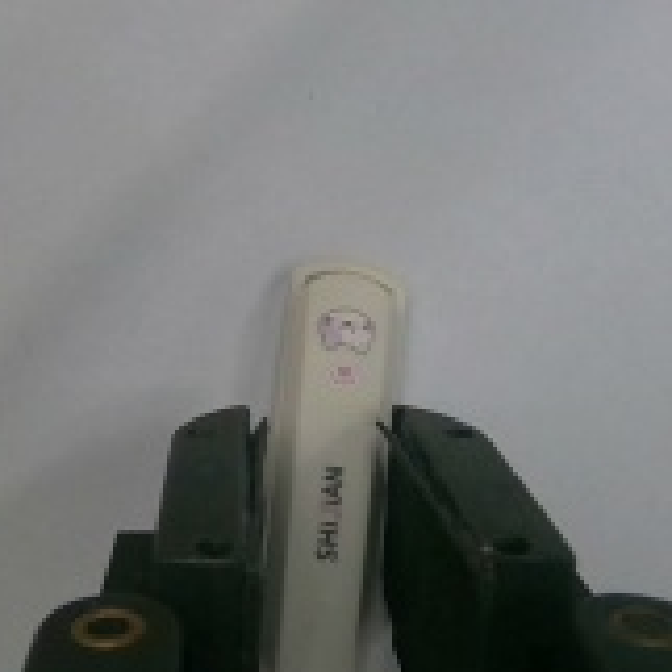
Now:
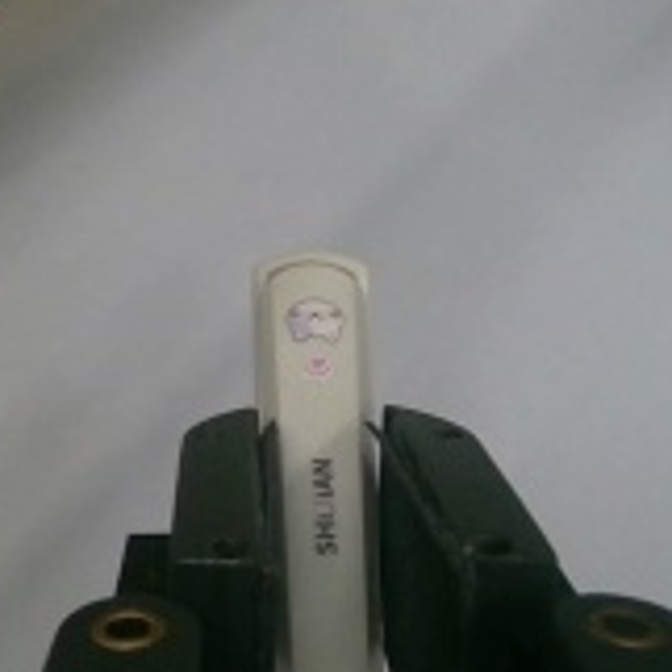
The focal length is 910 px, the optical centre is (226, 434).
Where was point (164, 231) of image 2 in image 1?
[49, 20]
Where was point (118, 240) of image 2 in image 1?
out of view
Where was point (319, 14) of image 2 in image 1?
out of view
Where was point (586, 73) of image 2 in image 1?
out of view
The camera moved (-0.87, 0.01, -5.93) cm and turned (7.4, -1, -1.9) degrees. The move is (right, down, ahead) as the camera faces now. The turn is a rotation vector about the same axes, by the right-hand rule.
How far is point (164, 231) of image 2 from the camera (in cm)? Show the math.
Match in image 1: (49, 20)
Lens distortion: small
With the camera's turn undone = (49, 20) rotated by (-7.4, 1, 1.9) degrees = (85, 151)
Disparity in y = 151 − 231 = -80 px
Pixels from centre = 151 − 434 = -283 px
Depth = (focal length × move down − pixels from centre × move ahead) ÷ disparity = (910 × 0.01 − (-283) × (-5.93)) ÷ (-80) = (9.1 − 1678.19) ÷ (-80) = -1669.09 ÷ (-80) = 20.9 cm
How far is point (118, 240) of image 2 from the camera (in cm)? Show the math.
Match in image 1: out of view, so can't triangulate
Estimated depth ≈ 20.2 cm
